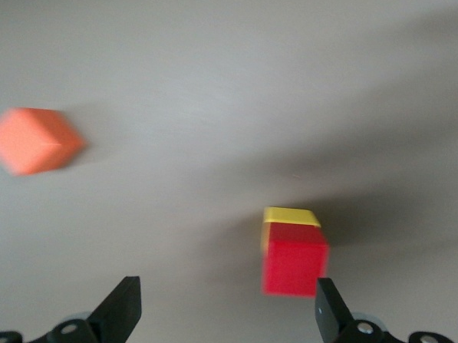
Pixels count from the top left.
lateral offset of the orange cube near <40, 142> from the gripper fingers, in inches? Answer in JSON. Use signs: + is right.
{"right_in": -7.5}
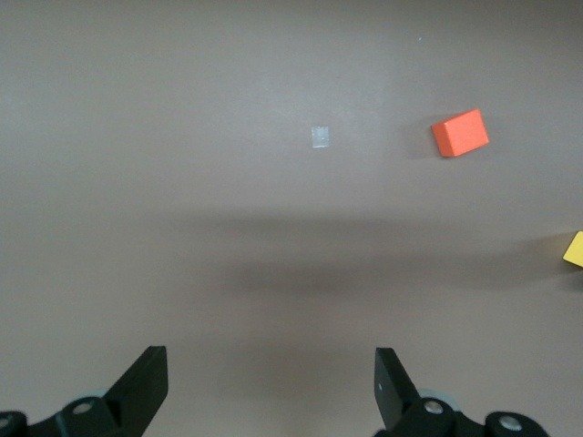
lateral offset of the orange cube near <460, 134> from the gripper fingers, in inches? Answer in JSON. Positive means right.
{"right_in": 9.2}
